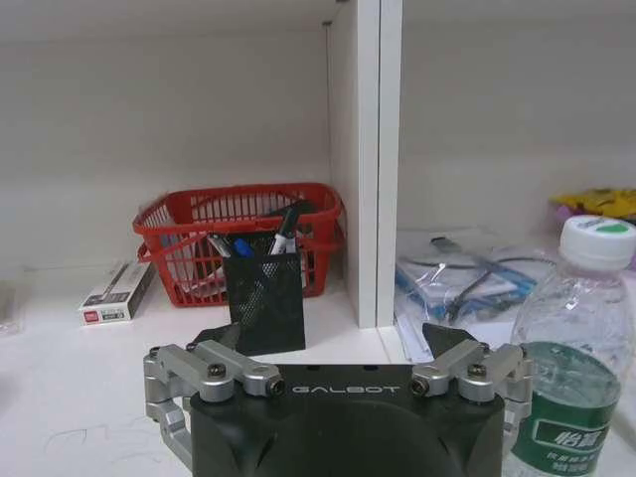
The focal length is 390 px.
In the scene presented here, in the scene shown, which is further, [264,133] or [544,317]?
[264,133]

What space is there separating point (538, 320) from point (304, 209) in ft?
1.274

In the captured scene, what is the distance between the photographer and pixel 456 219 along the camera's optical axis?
2.150 ft

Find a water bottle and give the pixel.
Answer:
(571, 369)

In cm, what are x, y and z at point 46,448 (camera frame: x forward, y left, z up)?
(30.2, 20.9, -16.2)

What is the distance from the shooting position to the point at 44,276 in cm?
60.3

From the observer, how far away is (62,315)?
19.27 inches

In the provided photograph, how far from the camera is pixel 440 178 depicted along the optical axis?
62.7 cm

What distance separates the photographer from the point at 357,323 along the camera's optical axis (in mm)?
438

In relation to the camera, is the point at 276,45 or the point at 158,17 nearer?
the point at 158,17

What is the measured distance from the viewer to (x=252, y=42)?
531 mm

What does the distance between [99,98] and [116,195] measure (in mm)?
139

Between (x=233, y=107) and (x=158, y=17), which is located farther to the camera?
(x=233, y=107)

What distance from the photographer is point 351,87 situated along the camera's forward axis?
0.375 metres

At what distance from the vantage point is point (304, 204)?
58.1 cm

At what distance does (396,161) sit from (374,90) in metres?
0.067

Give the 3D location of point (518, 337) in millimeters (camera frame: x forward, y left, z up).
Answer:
(227, -120, -56)

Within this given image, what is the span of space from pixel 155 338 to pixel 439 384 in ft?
1.260

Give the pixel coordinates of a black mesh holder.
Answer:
(263, 299)
